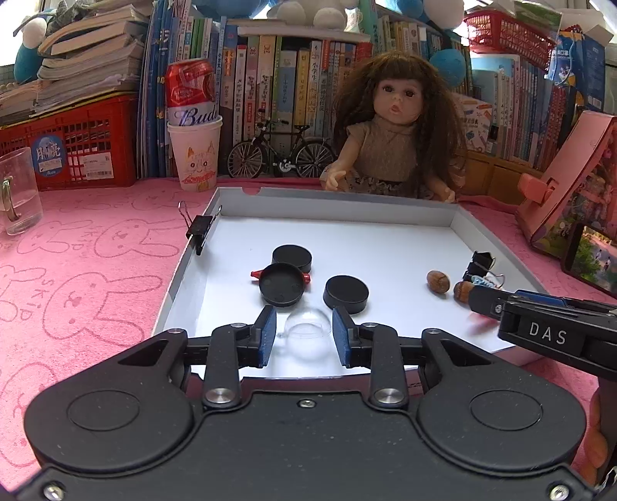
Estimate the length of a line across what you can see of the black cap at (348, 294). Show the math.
True size ≈ 3.3 cm
Edges: (324, 288), (367, 299)
Size in pixels = √((367 − 324)² + (299 − 288)²) = 44 px
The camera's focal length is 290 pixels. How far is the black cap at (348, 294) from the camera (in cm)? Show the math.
Depth = focal length × true size ÷ size in pixels = 290 × 3.3 ÷ 44 = 21.8 cm
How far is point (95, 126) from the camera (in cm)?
33.3
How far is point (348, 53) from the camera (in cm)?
38.2
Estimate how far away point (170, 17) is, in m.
0.285
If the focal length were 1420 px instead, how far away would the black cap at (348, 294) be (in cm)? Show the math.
Depth = focal length × true size ÷ size in pixels = 1420 × 3.3 ÷ 44 = 106.5 cm
